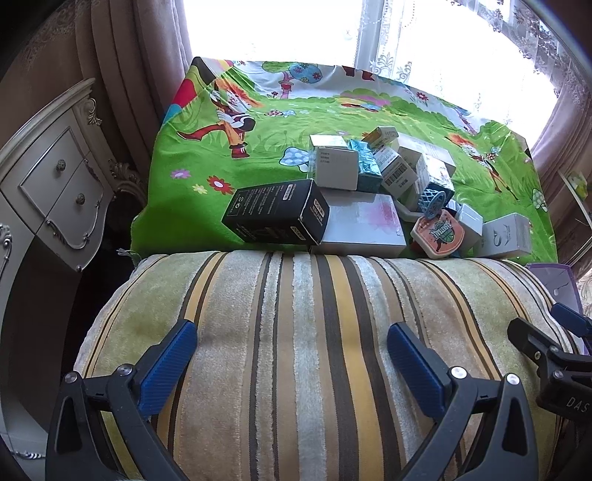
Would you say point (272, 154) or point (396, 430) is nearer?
point (396, 430)

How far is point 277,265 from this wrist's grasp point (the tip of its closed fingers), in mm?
36

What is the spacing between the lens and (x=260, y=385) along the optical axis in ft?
0.29

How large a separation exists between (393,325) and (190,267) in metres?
0.14

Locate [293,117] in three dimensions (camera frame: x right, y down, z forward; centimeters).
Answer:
(0.3, -27.1, 38.7)

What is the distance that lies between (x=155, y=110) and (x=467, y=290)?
0.74 meters

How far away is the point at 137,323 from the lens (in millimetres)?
112

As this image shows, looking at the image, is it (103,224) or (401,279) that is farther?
(103,224)

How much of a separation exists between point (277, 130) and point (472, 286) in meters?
0.36

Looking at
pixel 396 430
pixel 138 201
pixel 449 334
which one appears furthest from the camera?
pixel 138 201

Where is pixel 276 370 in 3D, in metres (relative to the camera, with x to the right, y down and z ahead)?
(-0.007, 0.052, 0.094)

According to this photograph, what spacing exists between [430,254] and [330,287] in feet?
0.39

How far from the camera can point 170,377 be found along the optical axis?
77 mm

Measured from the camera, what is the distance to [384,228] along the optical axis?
19.6cm

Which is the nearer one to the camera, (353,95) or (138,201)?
(353,95)

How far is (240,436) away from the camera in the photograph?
0.07 meters

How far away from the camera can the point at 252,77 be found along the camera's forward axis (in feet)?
1.52

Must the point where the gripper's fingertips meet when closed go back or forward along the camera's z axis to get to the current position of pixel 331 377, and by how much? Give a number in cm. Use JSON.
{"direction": "back", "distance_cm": 3.9}

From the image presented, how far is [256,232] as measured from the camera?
190 millimetres

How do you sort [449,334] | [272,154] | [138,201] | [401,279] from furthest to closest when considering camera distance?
[138,201]
[272,154]
[401,279]
[449,334]

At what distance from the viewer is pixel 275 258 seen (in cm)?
16.2

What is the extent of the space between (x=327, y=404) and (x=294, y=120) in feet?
1.42

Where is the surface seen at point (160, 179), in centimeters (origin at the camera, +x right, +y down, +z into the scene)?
(-15.2, -8.9, 22.2)

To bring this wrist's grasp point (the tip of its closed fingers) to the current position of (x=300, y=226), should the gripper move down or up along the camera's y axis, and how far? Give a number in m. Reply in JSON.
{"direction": "up", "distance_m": 0.055}

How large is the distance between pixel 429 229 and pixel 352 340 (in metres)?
0.15

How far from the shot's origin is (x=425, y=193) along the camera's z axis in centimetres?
19.1

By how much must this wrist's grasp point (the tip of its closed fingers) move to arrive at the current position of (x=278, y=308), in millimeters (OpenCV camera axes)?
(-7, -7, -11)
